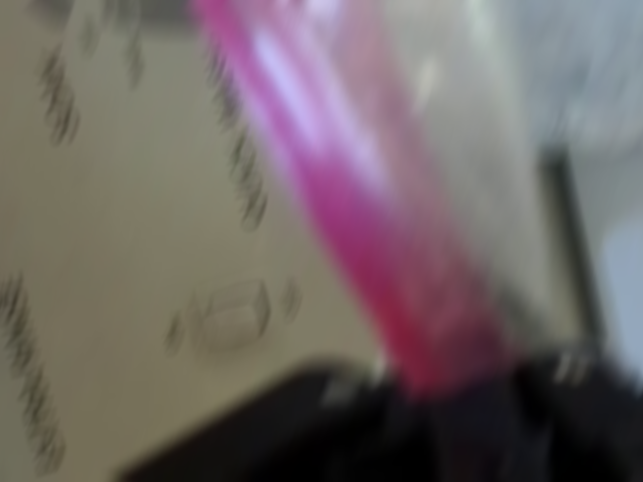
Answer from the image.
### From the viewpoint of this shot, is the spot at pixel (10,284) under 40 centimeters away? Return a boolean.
true

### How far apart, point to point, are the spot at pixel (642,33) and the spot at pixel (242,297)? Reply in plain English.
distance from the spot at pixel (642,33) to the spot at pixel (242,297) is roughly 12.2 centimeters

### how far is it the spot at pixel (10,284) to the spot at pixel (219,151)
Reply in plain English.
From the spot at pixel (10,284) to the spot at pixel (219,151) it is 6.2 centimeters.

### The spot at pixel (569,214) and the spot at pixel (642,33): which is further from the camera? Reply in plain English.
Given the spot at pixel (569,214) and the spot at pixel (642,33), the farther one from the lens is the spot at pixel (569,214).

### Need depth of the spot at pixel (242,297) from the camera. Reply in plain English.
The spot at pixel (242,297) appears at a camera distance of 23.7 centimeters.

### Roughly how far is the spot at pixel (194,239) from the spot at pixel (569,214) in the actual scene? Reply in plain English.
The real-world distance between the spot at pixel (194,239) and the spot at pixel (569,214) is approximately 12.4 centimeters.

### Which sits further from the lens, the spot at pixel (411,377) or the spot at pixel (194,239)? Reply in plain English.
Between the spot at pixel (194,239) and the spot at pixel (411,377), the one lying at greater depth is the spot at pixel (194,239).

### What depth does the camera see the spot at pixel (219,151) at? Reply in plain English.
Along the camera's viewing axis, the spot at pixel (219,151) is 23.7 centimeters out.

